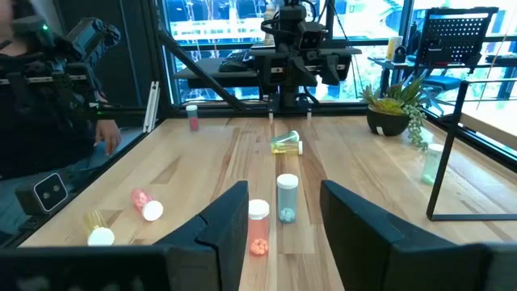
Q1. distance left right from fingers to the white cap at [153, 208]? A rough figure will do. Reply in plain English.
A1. The left/right gap between the gripper fingers and the white cap at [153, 208] measures 0.16 meters left.

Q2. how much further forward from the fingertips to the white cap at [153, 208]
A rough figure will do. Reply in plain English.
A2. The gripper's remaining advance to be level with the white cap at [153, 208] is 0.21 meters.

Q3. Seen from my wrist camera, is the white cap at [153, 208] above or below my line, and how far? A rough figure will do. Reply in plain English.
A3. In end-effector coordinates, the vertical delta from the gripper's pointing axis to the white cap at [153, 208] is 0.15 meters down.

